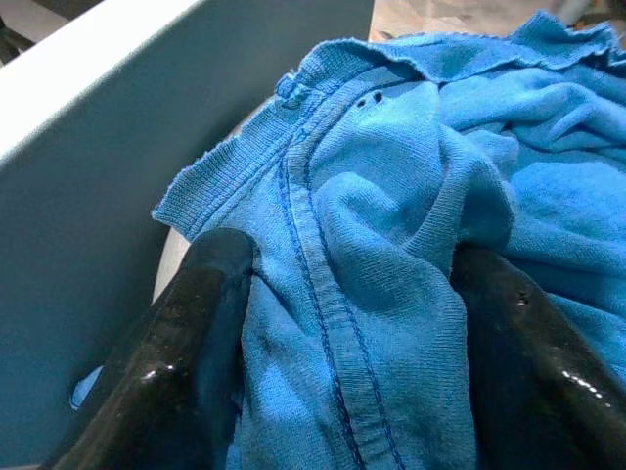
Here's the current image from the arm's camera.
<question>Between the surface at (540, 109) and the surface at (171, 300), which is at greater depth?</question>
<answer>The surface at (540, 109).</answer>
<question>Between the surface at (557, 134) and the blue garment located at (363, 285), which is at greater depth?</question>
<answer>The surface at (557, 134).</answer>
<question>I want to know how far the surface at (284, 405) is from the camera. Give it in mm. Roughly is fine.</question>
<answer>77 mm.</answer>
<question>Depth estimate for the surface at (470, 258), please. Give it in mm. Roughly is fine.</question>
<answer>83 mm.</answer>
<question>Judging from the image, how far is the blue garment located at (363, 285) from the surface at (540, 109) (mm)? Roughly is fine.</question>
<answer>72 mm.</answer>
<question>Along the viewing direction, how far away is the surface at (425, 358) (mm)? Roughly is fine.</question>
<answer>73 mm.</answer>
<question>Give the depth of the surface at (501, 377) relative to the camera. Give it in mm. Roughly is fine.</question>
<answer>66 mm.</answer>
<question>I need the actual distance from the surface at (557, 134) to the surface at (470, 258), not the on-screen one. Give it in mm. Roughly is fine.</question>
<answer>52 mm.</answer>
